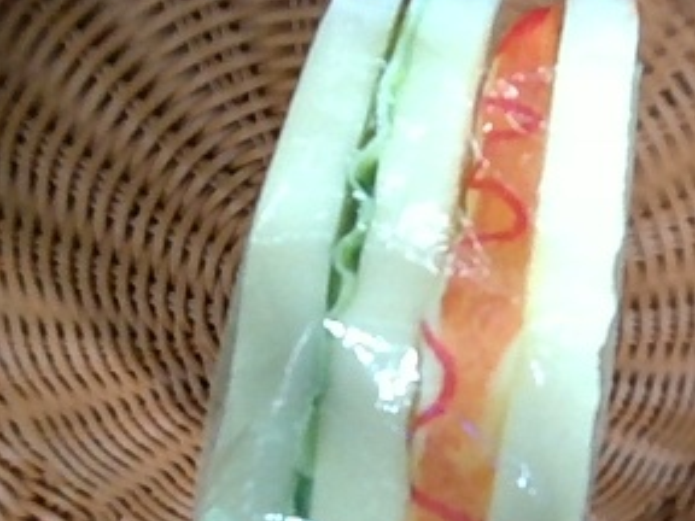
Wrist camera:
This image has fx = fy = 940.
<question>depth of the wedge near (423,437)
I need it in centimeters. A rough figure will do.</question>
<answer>Approximately 12 centimeters.</answer>
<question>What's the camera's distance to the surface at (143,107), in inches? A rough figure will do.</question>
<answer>Approximately 9 inches.</answer>
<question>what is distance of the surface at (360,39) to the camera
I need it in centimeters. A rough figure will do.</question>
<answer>Approximately 15 centimeters.</answer>
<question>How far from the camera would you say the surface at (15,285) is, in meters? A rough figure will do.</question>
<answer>Approximately 0.26 meters.</answer>
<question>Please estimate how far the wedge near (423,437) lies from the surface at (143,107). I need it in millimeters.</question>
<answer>Approximately 135 millimeters.</answer>
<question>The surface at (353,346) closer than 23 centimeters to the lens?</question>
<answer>Yes.</answer>
